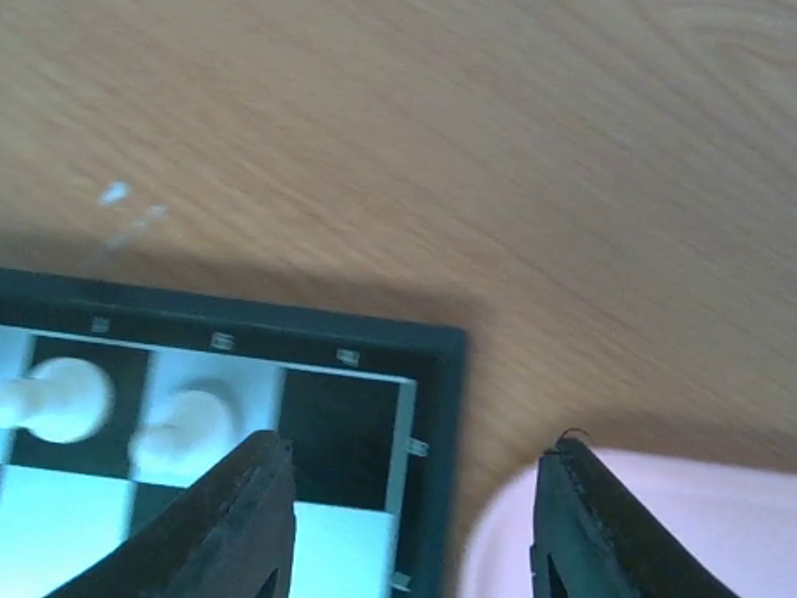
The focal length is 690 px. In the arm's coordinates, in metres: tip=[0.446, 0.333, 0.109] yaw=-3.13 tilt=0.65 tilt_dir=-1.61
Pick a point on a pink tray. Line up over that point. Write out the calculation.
Pink tray: pixel (747, 546)
Going straight down, the gripper lands at: (412, 428)
Error right in the image ≈ 0.091 m
Error up in the image ≈ -0.032 m
Image right, in the arm's axes = (cos(yaw), sin(yaw)) = (cos(-3.13), sin(-3.13)) = (-1.000, -0.012)
Image up, in the arm's axes = (-sin(yaw), cos(yaw)) = (0.012, -1.000)
Move = error right · image right + error up · image up = 0.091 · (-1.000, -0.012) + (-0.032) · (0.012, -1.000) = (-0.091, 0.031) m
Target = tip + move = (0.446, 0.333) + (-0.091, 0.031) = (0.355, 0.364) m
Distance to move = √((-0.091)² + 0.031²) = 0.096 m
Already lined up (within 0.02 m)? 0.096 ≥ 0.02, so no
